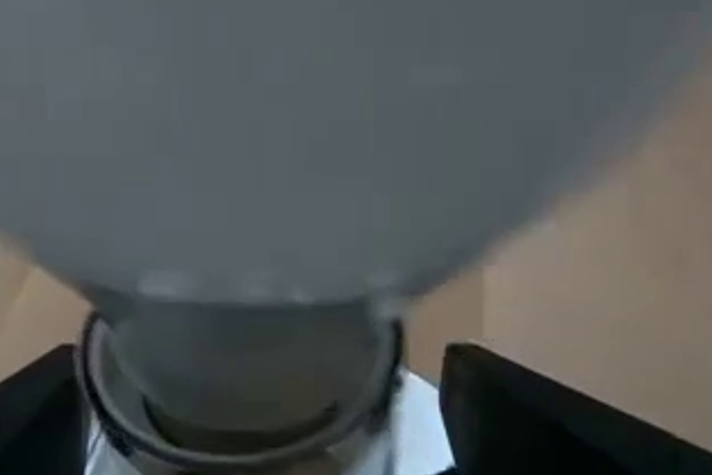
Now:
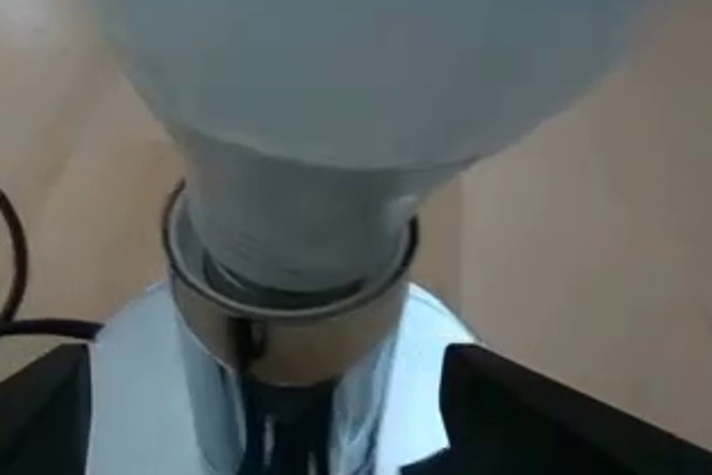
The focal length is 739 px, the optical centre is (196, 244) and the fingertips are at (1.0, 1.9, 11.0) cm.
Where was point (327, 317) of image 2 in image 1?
[299, 455]
